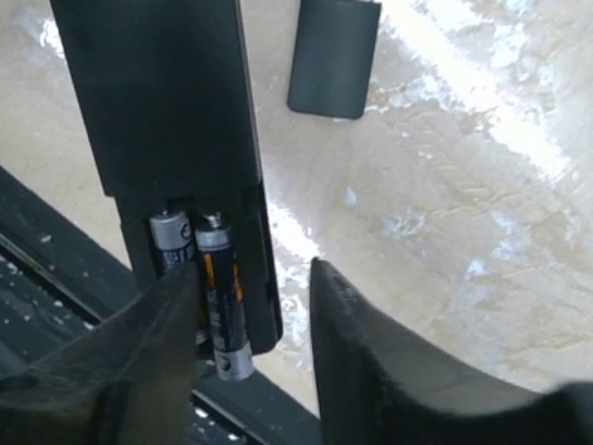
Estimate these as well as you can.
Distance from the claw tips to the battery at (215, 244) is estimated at 12 mm.
